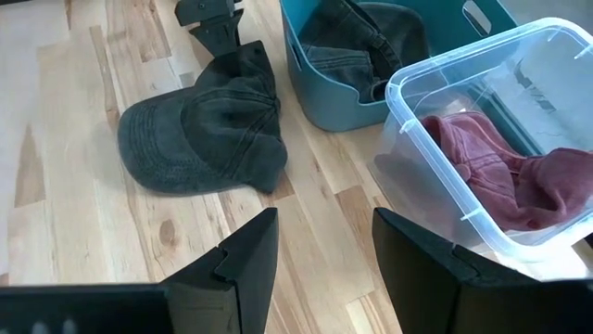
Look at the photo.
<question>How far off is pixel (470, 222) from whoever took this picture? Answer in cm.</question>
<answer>Approx. 22.3 centimeters.</answer>
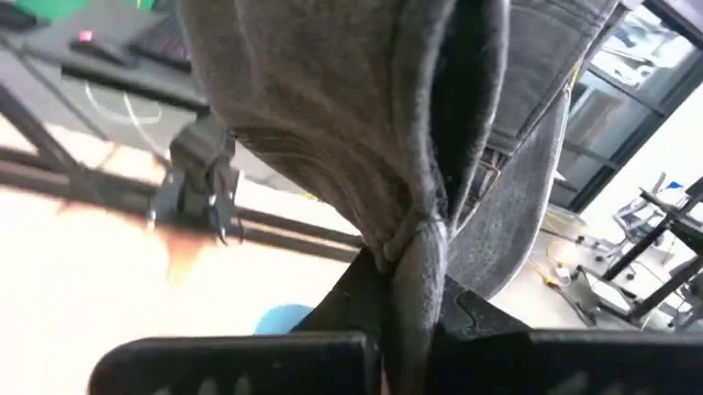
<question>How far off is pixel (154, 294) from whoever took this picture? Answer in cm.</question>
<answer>Approx. 47.7 centimeters.</answer>
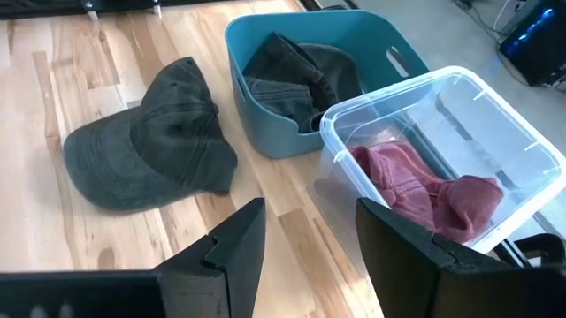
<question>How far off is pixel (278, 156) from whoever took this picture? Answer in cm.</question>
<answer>Approx. 41.5 centimeters.</answer>
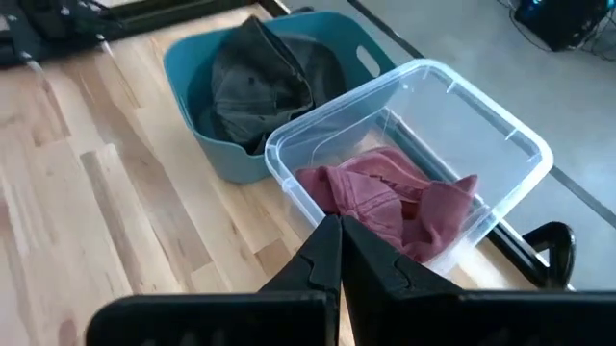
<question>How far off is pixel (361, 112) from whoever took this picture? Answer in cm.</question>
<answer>Approx. 36.0 centimeters.</answer>
